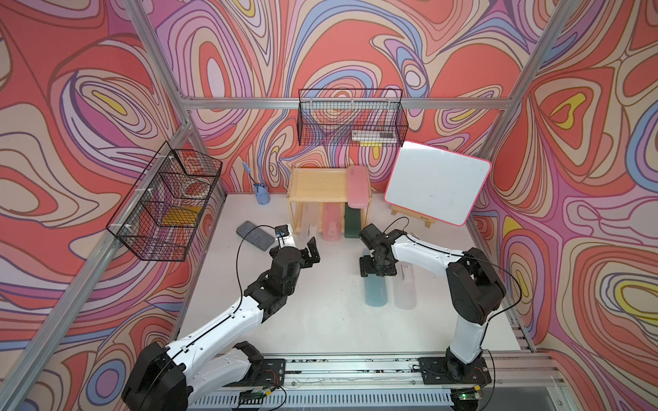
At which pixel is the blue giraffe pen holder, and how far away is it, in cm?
(263, 196), 114.7 cm
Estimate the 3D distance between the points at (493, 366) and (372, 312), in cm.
36.6
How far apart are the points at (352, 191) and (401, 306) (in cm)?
44.5
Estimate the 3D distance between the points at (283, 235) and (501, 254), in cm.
87.7
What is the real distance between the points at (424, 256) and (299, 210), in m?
0.672
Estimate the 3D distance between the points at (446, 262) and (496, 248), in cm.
65.4
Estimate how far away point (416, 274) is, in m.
0.950
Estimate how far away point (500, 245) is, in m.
1.002
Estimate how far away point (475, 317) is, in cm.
49.5
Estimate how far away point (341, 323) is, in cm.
84.8
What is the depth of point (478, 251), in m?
0.525
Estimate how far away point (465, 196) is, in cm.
98.9
